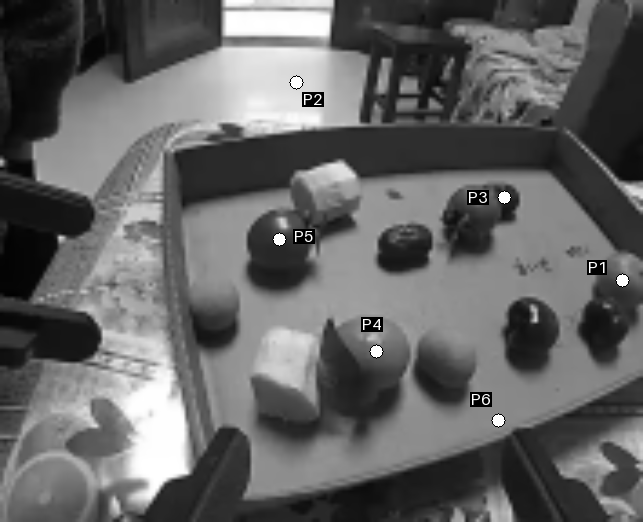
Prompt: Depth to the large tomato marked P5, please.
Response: Roughly 23 cm

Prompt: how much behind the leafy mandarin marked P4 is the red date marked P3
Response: Roughly 10 cm

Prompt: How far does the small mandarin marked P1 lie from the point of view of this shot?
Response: Roughly 23 cm

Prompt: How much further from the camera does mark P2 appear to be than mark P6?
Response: Roughly 220 cm

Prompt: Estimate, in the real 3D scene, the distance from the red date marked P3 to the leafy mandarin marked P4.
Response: Roughly 16 cm

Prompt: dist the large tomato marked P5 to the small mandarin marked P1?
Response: Roughly 20 cm

